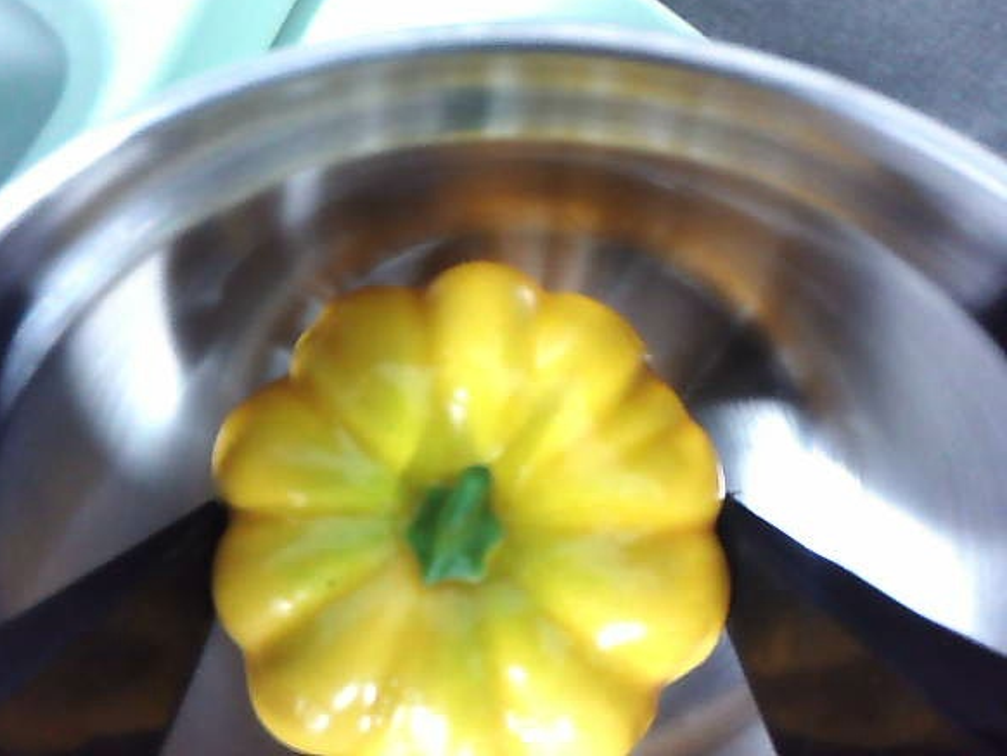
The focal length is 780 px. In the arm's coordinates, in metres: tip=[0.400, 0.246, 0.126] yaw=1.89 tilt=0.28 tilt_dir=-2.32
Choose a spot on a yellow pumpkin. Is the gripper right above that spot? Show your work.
Yellow pumpkin: at (471, 499)
Going straight down, the gripper lands at: (473, 525)
Error right in the picture ≈ 0.003 m
Error up in the picture ≈ 0.012 m
Picture right, in the arm's axes = (cos(yaw), sin(yaw)) = (cos(1.89), sin(1.89)) = (-0.314, 0.949)
Picture up, in the arm's axes = (-sin(yaw), cos(yaw)) = (-0.949, -0.314)
Move = error right * picture right + error up * picture up = 0.003 * (-0.314, 0.949) + 0.012 * (-0.949, -0.314) = (-0.012, -0.001) m
Goal = tip + move = (0.400, 0.246) + (-0.012, -0.001) = (0.388, 0.245) m
Length of the move = sqrt((-0.012)^2 + (-0.001)^2) = 0.012 m
Lined up (within 0.02 m)? 0.012 < 0.02, so yes
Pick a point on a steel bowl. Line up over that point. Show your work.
Steel bowl: at (471, 90)
Going straight down, the gripper lands at: (473, 525)
Error right in the picture ≈ -0.002 m
Error up in the picture ≈ 0.068 m
Picture right, in the arm's axes = (cos(yaw), sin(yaw)) = (cos(1.89), sin(1.89)) = (-0.314, 0.949)
Picture up, in the arm's axes = (-sin(yaw), cos(yaw)) = (-0.949, -0.314)
Move = error right * picture right + error up * picture up = -0.002 * (-0.314, 0.949) + 0.068 * (-0.949, -0.314) = (-0.064, -0.023) m
Goal = tip + move = (0.400, 0.246) + (-0.064, -0.023) = (0.336, 0.223) m
Length of the move = sqrt((-0.064)^2 + (-0.023)^2) = 0.068 m
Lined up to begin with (within 0.02 m)? 0.068 >= 0.02, so no
